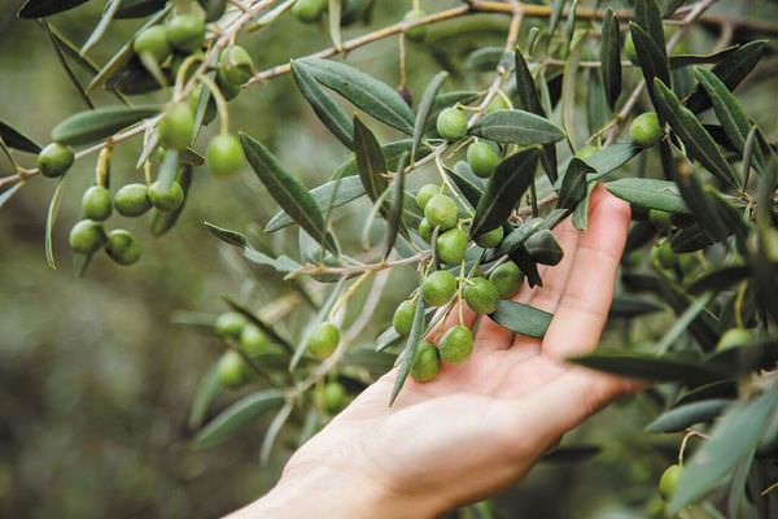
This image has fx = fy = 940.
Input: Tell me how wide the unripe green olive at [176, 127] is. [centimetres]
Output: 1.2 centimetres
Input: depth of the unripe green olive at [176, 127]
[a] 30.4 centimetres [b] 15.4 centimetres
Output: [a]
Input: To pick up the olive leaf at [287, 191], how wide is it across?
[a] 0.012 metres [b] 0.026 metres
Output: [a]
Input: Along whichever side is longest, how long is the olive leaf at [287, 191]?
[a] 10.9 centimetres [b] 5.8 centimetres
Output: [b]
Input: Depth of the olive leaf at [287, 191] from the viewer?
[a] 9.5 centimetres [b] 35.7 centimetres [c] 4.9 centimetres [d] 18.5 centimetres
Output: [b]
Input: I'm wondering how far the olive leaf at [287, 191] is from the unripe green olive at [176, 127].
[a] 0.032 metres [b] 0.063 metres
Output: [b]
